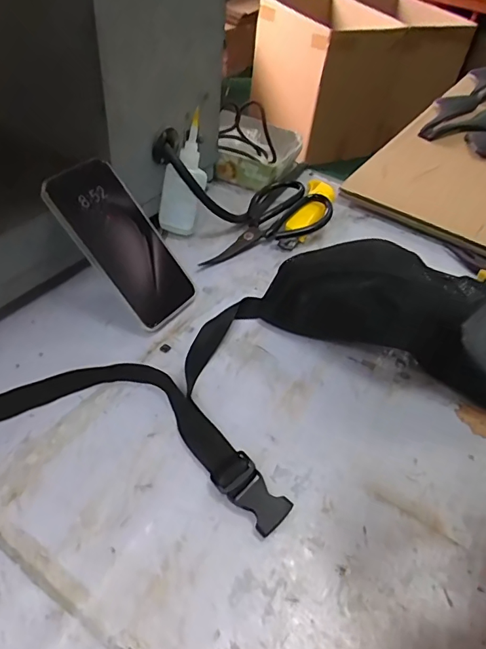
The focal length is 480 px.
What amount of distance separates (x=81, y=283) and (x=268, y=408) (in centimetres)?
24.0

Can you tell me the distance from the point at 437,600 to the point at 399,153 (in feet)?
2.14

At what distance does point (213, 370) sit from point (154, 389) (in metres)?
0.06

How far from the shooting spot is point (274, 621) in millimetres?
300

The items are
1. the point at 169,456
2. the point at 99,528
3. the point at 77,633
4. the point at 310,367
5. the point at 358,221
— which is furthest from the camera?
the point at 358,221

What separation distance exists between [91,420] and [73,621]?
0.467ft

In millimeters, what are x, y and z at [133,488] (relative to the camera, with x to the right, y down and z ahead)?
(-81, 120, 352)

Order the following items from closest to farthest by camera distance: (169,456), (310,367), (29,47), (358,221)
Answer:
(169,456) < (310,367) < (29,47) < (358,221)

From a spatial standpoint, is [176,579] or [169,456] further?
[169,456]

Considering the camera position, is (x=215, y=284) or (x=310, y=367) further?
(x=215, y=284)

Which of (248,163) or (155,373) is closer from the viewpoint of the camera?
(155,373)

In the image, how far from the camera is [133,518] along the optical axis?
33.7cm

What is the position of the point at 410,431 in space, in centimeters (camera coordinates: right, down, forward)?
(14.4, 9.2, 41.3)

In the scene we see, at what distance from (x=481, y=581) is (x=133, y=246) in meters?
0.39

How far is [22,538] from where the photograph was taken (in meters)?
0.32

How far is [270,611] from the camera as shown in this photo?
0.30 metres

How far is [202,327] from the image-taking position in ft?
1.54

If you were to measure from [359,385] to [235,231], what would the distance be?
262 millimetres

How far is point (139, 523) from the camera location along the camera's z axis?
1.100 ft

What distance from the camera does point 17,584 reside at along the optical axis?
0.994 ft

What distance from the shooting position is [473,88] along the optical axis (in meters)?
1.00

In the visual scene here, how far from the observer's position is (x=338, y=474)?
0.37 m

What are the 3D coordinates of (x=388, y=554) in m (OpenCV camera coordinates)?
(0.101, 0.160, 0.335)
